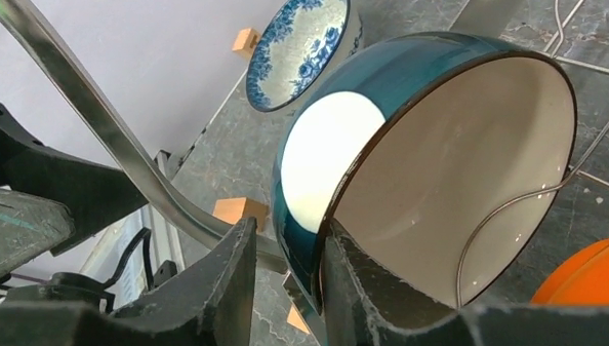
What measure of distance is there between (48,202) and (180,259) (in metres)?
0.328

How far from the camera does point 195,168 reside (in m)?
0.539

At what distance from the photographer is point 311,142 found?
0.438 feet

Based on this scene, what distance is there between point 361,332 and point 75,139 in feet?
2.021

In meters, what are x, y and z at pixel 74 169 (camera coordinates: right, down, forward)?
(-0.129, -0.002, 0.243)

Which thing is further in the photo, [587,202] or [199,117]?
[199,117]

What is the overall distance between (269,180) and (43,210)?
25.7 centimetres

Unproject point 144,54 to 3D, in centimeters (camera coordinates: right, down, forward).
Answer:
(-20.2, -14.8, 55.1)

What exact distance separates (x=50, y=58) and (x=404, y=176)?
138 millimetres

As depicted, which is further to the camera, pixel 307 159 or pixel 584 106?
pixel 584 106

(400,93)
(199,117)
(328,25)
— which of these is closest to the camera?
(400,93)

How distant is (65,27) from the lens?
50.2 centimetres

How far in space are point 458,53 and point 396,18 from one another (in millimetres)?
255

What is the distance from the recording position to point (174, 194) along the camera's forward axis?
183mm

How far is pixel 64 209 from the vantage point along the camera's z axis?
167 millimetres

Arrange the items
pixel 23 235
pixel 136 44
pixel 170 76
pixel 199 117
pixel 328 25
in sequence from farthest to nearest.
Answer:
1. pixel 199 117
2. pixel 170 76
3. pixel 136 44
4. pixel 328 25
5. pixel 23 235

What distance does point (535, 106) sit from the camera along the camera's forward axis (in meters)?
0.160

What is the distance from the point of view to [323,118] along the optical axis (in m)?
0.134

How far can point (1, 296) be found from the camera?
13.19 inches

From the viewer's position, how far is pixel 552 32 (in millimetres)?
256

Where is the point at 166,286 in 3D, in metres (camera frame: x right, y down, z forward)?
(-0.027, 0.022, 0.086)

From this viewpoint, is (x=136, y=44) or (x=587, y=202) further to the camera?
(x=136, y=44)

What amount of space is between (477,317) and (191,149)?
2.021ft
